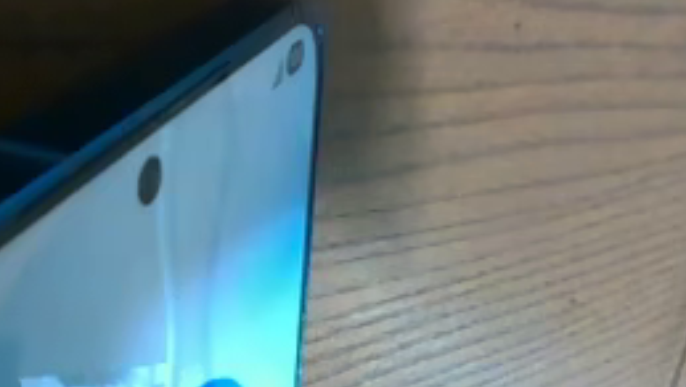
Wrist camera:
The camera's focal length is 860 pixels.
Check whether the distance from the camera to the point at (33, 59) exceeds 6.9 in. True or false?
False
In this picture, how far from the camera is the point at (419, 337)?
14 cm
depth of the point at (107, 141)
7 cm
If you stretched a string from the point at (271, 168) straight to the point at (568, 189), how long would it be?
8 cm
